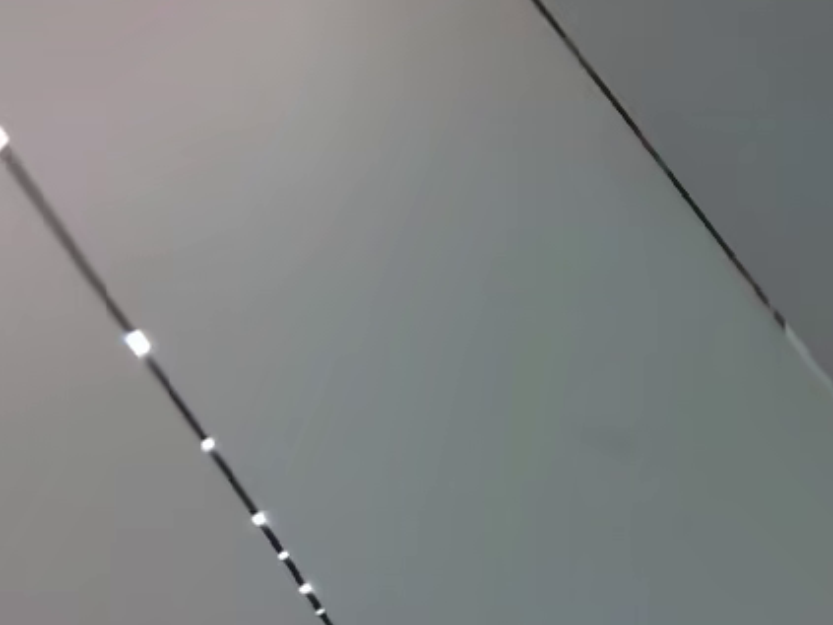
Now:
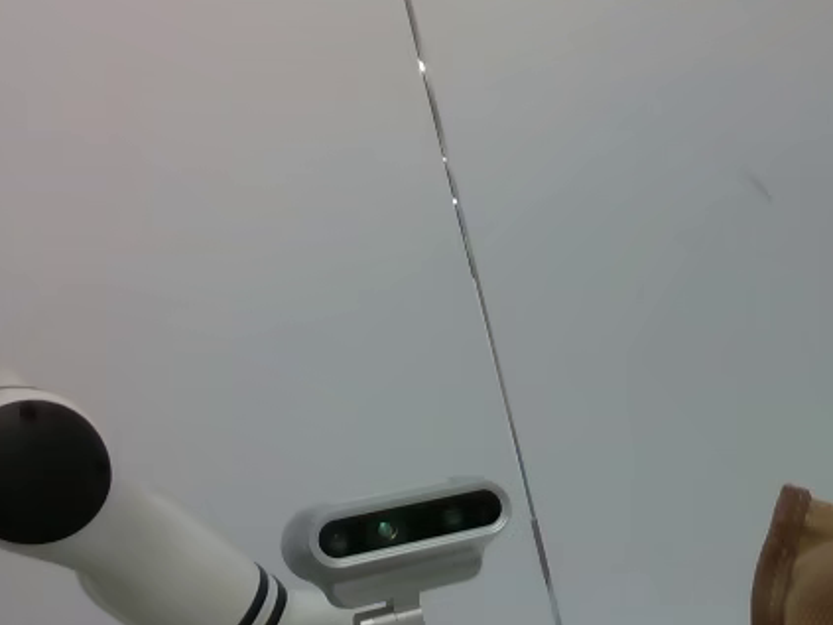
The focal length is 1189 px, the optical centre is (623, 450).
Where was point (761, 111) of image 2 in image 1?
[579, 372]
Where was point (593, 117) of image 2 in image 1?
[411, 449]
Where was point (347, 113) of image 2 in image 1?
[154, 553]
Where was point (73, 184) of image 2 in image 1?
out of view
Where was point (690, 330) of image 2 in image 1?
[592, 622]
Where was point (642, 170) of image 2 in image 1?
[481, 480]
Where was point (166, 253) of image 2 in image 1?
out of view
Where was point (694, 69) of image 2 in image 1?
[495, 360]
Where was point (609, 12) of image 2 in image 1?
[389, 341]
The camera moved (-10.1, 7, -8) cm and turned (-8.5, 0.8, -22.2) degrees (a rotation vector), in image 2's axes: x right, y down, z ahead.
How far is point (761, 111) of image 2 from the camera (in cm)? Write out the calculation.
Same point in image 1: (579, 372)
Lens distortion: small
With the camera's turn undone = (579, 372) rotated by (8.5, -0.8, 22.2) degrees = (629, 182)
Parallax in x = 629 − 761 = -132 px
Pixels from centre = 629 − 623 = 6 px
Depth = (focal length × move right − pixels from centre × move ahead) ÷ parallax = (1189 × (-10.1) − 6 × (-8)) ÷ (-132) = (-12008.9 − (-48)) ÷ (-132) = -11960.9 ÷ (-132) = 90.6 cm
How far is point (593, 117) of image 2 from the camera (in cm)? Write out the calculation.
Same point in image 1: (411, 449)
Lens distortion: small
With the camera's turn undone = (411, 449) rotated by (8.5, -0.8, 22.2) degrees = (441, 190)
Parallax in x = 441 − 593 = -152 px
Pixels from centre = 441 − 623 = -182 px
Depth = (focal length × move right − pixels from centre × move ahead) ÷ parallax = (1189 × (-10.1) − (-182) × (-8)) ÷ (-152) = (-12008.9 − 1456) ÷ (-152) = -13464.9 ÷ (-152) = 88.6 cm
